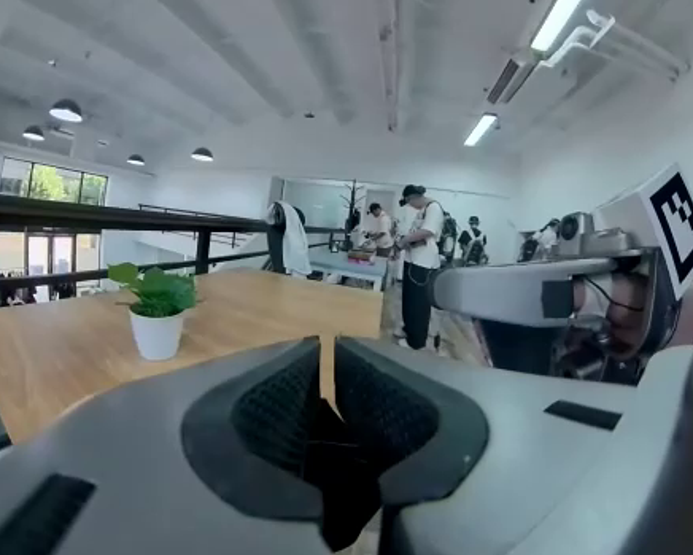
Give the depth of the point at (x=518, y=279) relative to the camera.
0.12 metres
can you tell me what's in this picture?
a gripper with dark textured fingers is in front of a wooden table with a small potted plant, in a bright white room with several people standing in the background.
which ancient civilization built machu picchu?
the inca built machu picchu in the 15th century.
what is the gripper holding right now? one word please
nothing
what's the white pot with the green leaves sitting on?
a wooden table
